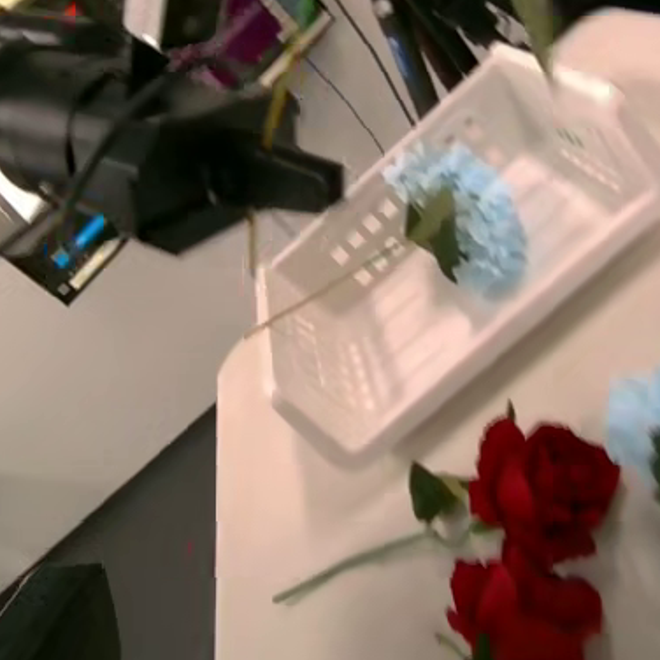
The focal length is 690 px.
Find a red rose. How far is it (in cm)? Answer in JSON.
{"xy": [548, 492], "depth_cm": 39.2}
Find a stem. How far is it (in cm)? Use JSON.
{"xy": [302, 588], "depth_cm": 55.9}
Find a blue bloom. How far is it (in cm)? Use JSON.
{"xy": [492, 243], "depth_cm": 61.9}
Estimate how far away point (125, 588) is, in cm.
225.6
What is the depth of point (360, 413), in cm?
63.6
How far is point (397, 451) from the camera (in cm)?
59.3
